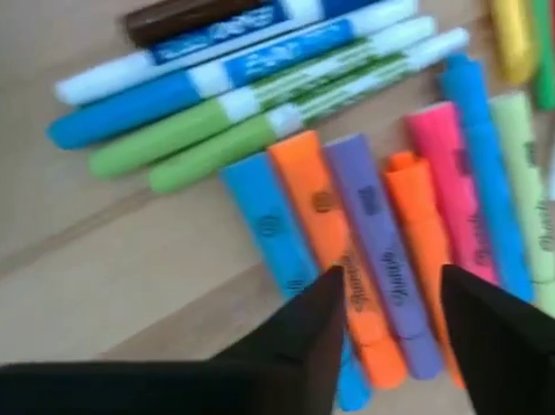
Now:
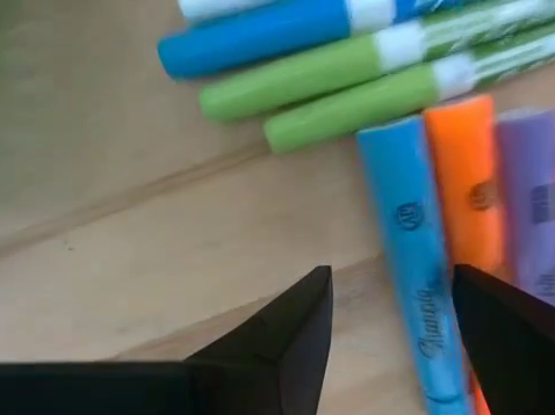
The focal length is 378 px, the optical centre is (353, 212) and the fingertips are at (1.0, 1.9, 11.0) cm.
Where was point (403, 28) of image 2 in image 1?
[239, 92]
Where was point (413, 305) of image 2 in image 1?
[286, 293]
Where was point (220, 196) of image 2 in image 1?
[119, 236]
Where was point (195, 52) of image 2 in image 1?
[82, 128]
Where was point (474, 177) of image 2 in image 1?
[314, 189]
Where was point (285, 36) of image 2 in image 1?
[150, 108]
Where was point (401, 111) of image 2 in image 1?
[250, 150]
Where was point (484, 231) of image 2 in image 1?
[331, 227]
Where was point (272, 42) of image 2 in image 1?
[141, 114]
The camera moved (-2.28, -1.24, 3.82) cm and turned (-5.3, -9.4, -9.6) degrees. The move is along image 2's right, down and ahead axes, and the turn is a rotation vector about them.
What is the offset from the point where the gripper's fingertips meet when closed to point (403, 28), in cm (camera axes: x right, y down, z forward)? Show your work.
Same point in image 1: (239, 92)
Lens distortion: small
Corrected for the turn = (239, 92) rotated by (5.3, 9.4, 9.6) degrees = (325, 44)
Shift in x = 325 − 403 = -78 px
Pixels from centre = 325 − 353 = -28 px
Depth = (focal length × move right − pixels from centre × move ahead) ÷ shift = (378 × (-2.28) − (-28) × 3.82) ÷ (-78) = (-861.84 − (-106.96)) ÷ (-78) = -754.88 ÷ (-78) = 9.7 cm
Right of the camera = (x − centre x) × depth ÷ focal length = (403 − 353) × 9.7 ÷ 378 = 1.3 cm
Down from the camera = (y − centre y) × depth ÷ focal length = (28 − 212) × 9.7 ÷ 378 = -4.7 cm
From the fingertips = (right, down, depth) − fingertips = (1.3, -4.7, 9.7) − (1.0, 1.9, 11.0) = (0.3, -6.6, -1.3) cm
Would the fingertips close on that exact spot? no
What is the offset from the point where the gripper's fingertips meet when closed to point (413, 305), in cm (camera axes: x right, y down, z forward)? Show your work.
Same point in image 1: (286, 293)
Lens distortion: small
Corrected for the turn = (286, 293) rotated by (5.3, 9.4, 9.6) degrees = (340, 249)
Shift in x = 340 − 413 = -73 px
Pixels from centre = 340 − 353 = -13 px
Depth = (focal length × move right − pixels from centre × move ahead) ÷ shift = (378 × (-2.28) − (-13) × 3.82) ÷ (-73) = (-861.84 − (-49.66)) ÷ (-73) = -812.18 ÷ (-73) = 11.1 cm
Right of the camera = (x − centre x) × depth ÷ focal length = (413 − 353) × 11.1 ÷ 378 = 1.8 cm
Down from the camera = (y − centre y) × depth ÷ focal length = (305 − 212) × 11.1 ÷ 378 = 2.7 cm
From the fingertips = (right, down, depth) − fingertips = (1.8, 2.7, 11.1) − (1.0, 1.9, 11.0) = (0.8, 0.8, 0.1) cm
Would the fingertips close on that exact spot? yes
